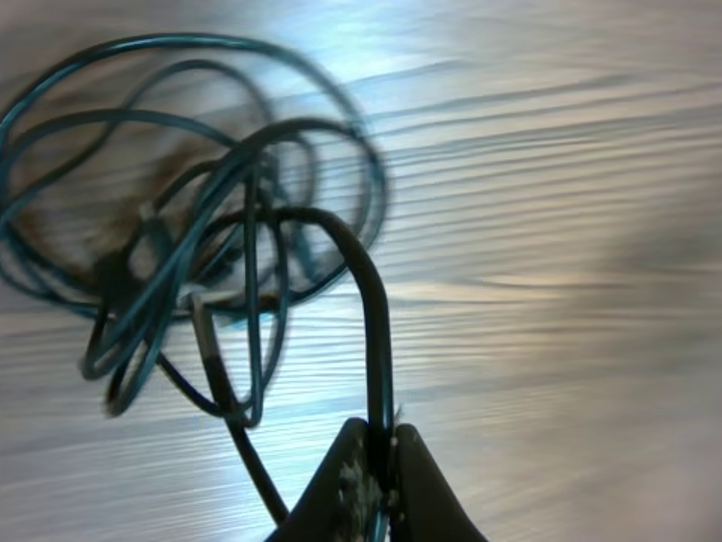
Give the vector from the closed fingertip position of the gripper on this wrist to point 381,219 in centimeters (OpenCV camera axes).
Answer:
(0.7, -6.1, 16.5)

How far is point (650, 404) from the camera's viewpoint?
0.36m

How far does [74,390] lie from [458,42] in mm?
260

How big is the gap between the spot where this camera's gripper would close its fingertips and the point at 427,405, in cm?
22.3

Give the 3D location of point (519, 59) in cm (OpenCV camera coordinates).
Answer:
(8.2, -10.9, 24.7)

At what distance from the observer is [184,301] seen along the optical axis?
25.0 centimetres

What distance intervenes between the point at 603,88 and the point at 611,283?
0.12 metres

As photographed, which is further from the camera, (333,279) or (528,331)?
(528,331)

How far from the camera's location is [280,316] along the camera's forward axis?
264 mm

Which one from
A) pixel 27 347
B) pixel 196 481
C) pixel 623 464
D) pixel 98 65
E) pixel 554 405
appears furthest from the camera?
pixel 623 464

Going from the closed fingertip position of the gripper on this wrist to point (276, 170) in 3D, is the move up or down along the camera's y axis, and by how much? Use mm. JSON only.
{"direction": "up", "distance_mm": 82}

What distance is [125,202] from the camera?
23.0 centimetres

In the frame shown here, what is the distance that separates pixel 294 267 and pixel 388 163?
73 millimetres

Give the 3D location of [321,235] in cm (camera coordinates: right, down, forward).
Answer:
(-2.0, -1.8, 25.6)

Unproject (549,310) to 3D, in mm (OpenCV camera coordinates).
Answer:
(121, 25, 305)

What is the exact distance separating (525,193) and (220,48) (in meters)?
0.17

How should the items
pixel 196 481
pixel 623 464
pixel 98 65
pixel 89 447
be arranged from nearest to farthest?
pixel 98 65
pixel 89 447
pixel 196 481
pixel 623 464

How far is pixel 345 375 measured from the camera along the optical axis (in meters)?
0.29

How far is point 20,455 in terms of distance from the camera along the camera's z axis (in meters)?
0.26

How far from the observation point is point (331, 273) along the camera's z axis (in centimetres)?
26.4

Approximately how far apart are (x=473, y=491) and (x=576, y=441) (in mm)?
86

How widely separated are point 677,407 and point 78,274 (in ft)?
1.36

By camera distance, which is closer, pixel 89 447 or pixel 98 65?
pixel 98 65

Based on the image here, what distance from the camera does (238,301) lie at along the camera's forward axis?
0.26 m

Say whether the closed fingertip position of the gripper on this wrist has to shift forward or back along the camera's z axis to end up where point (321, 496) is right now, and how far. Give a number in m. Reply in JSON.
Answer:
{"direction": "back", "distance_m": 0.031}

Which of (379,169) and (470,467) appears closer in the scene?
(379,169)

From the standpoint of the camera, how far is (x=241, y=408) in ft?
0.90
